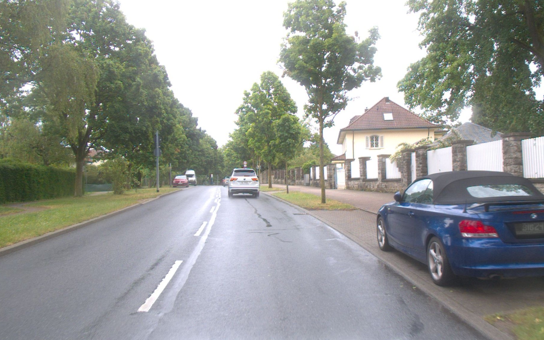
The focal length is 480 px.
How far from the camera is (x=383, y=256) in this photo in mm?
8369

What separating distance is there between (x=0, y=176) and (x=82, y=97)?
12626 millimetres

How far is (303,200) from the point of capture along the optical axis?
22378 mm

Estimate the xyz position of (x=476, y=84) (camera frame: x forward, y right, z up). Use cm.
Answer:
(2611, 1115, 444)

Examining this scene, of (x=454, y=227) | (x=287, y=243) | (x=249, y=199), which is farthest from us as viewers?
(x=249, y=199)

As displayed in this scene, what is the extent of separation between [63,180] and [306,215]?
27.6 meters

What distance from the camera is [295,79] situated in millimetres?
20981

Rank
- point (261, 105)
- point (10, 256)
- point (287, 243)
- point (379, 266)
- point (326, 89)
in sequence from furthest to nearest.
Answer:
1. point (261, 105)
2. point (326, 89)
3. point (287, 243)
4. point (10, 256)
5. point (379, 266)

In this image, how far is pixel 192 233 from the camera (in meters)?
11.6

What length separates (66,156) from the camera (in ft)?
116

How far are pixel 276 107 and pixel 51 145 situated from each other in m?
18.6

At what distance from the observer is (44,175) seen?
33488 mm

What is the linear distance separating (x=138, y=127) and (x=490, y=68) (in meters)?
19.7

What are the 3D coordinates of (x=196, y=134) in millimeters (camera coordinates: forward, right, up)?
(78551, -12291, 5514)

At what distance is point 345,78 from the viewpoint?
1952cm

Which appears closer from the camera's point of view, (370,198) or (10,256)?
(10,256)

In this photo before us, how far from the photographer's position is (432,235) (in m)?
6.56

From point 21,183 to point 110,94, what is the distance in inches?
315

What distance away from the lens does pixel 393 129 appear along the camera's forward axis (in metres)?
58.5

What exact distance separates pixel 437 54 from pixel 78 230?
58.2 feet

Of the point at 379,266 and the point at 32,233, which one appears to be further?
the point at 32,233

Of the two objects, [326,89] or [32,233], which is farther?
[326,89]

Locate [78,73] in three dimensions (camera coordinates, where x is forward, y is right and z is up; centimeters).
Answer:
(1776, -713, 337)
